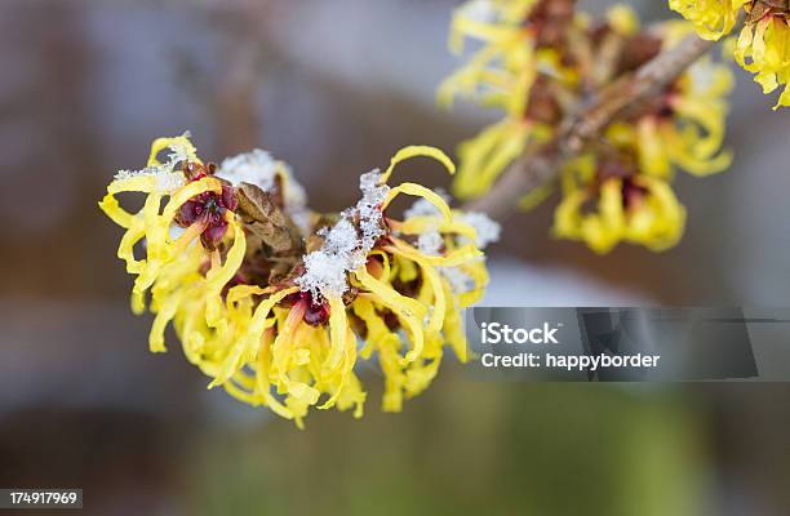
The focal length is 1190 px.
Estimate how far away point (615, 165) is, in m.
0.14
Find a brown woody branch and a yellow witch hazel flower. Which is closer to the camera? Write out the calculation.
Brown woody branch: at (587, 125), depth ~ 13.6 cm
Yellow witch hazel flower: at (297, 277), depth ~ 10.4 cm
Comparison: 10.4 < 13.6
Closer to the camera: yellow witch hazel flower
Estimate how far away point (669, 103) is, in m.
0.15
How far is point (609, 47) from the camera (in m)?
0.14
